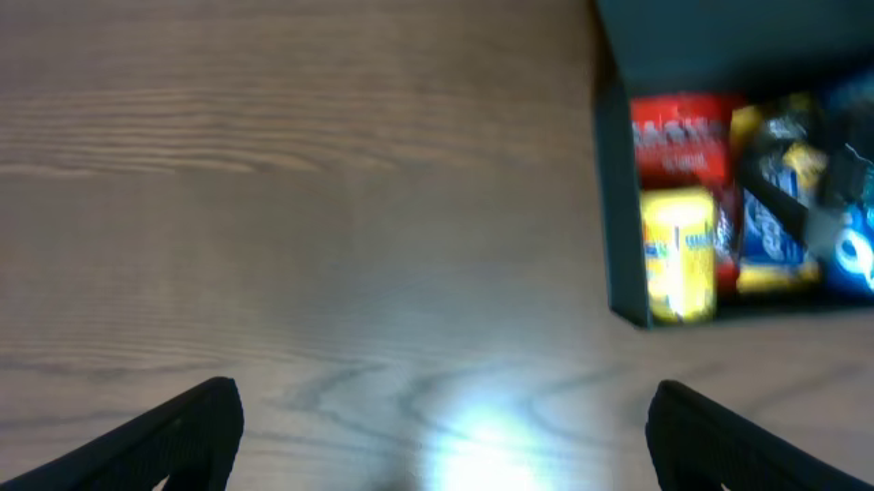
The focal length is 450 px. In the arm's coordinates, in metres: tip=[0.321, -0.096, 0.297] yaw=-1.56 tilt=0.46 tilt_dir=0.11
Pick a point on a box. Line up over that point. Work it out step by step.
Box: pixel (759, 49)
Where the gripper would land: (454, 282)
Gap right in the image ~ 0.210 m
Gap up in the image ~ 0.170 m
Image right, in the arm's axes = (cos(yaw), sin(yaw)) = (cos(-1.56), sin(-1.56)) = (0.011, -1.000)
Image up, in the arm's axes = (-sin(yaw), cos(yaw)) = (1.000, 0.011)
Move = gap right * image right + gap up * image up = 0.210 * (0.011, -1.000) + 0.170 * (1.000, 0.011) = (0.172, -0.208) m
Target = tip + move = (0.321, -0.096) + (0.172, -0.208) = (0.493, -0.304) m
Length of the move = sqrt(0.172**2 + (-0.208)**2) = 0.270 m
Lined up already (within 0.02 m)? 0.270 >= 0.02, so no
